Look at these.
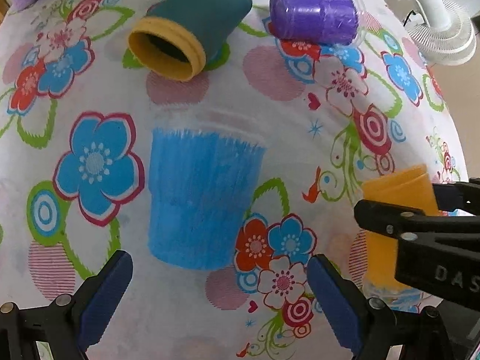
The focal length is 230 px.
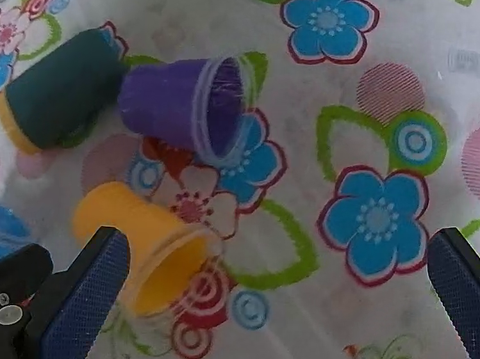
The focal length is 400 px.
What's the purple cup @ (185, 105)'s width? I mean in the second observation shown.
I'd estimate 60 millimetres.

